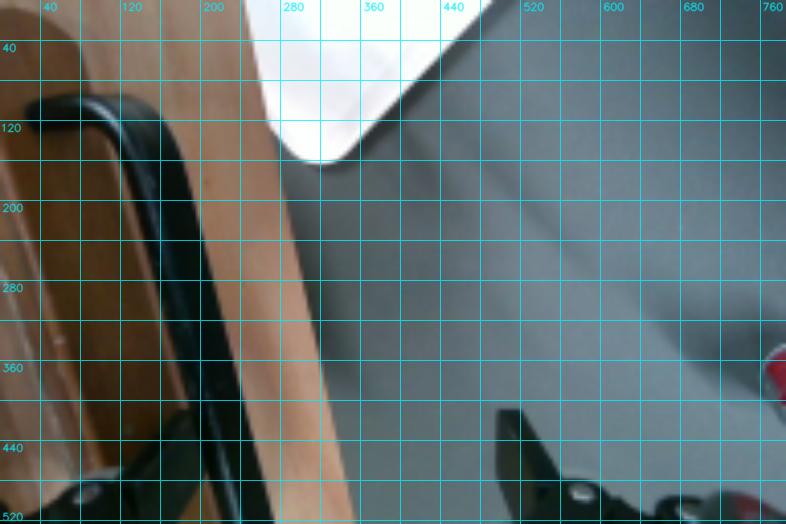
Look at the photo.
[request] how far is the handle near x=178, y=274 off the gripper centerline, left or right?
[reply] 35 millimetres left
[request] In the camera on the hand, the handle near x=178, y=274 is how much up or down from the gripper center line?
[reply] 52 millimetres up
